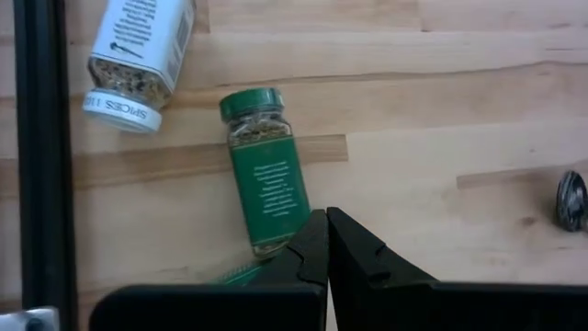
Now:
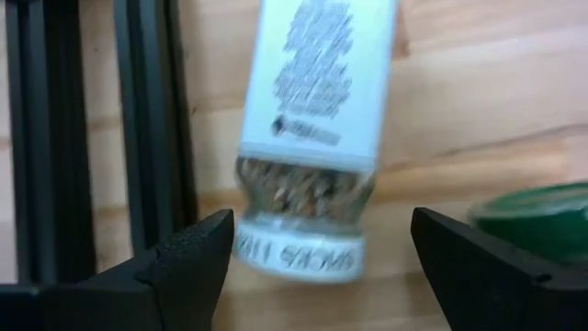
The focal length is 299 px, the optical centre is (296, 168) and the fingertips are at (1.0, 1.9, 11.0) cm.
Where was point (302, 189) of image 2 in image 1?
[123, 77]
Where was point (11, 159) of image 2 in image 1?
out of view
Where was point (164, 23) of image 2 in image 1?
out of view
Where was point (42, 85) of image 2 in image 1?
out of view
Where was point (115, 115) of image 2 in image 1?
[12, 35]
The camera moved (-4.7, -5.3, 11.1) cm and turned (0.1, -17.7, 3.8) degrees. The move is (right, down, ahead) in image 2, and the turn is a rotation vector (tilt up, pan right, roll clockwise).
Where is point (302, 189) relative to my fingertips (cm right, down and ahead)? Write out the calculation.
Match in image 1: (123, 77)
Lens distortion: small
Corrected for the turn = (123, 77) rotated by (-0.1, 17.7, -3.8) degrees = (226, 96)
Shift in y = 96 - 189 = -93 px
Pixels from centre = 96 - 168 = -72 px
Depth = (focal length × move down - pixels from centre × move ahead) / shift = (299 × (-5.3) - (-72) × 11.1) / (-93) = (-1584.7 - (-799.2)) / (-93) = -785.5 / (-93) = 8.4 cm
Right of the camera = (x - centre x) × depth / focal length = (302 - 296) × 8.4 / 299 = 0.2 cm
Down from the camera = (y - centre y) × depth / focal length = (189 - 168) × 8.4 / 299 = 0.6 cm
Offset = (right, down, depth) - fingertips = (0.2, 0.6, 8.4) - (1.0, 1.9, 11.0) = (-0.8, -1.3, -2.6) cm
Would the fingertips close on that exact spot? no
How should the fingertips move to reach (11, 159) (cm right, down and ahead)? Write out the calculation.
Match in image 1: out of view, so can't triangulate
Estimated depth ≈ 12.1 cm
Right of the camera ≈ -11.7 cm
Down from the camera ≈ -0.4 cm
Offset = (right, down, depth) - fingertips = (-11.7, -0.4, 12.1) - (1.0, 1.9, 11.0) = (-12.7, -2.3, 1.1) cm
Would the fingertips close on that exact spot? no
